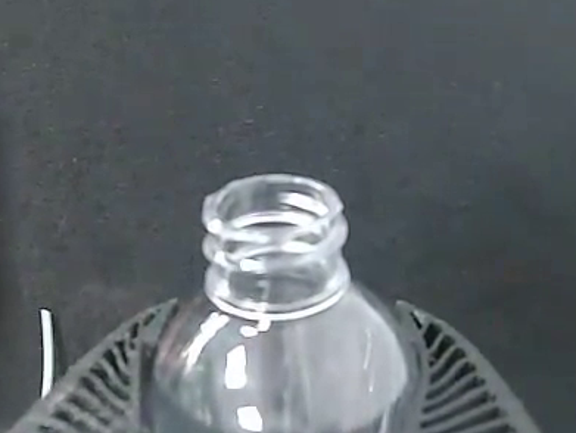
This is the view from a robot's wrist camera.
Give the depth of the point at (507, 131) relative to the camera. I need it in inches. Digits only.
13.0

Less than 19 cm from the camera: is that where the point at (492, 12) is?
no

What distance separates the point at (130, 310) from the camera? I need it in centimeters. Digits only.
29.1

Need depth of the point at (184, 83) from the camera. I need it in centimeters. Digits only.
34.7

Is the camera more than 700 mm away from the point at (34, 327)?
no

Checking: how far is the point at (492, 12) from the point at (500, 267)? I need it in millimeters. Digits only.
150

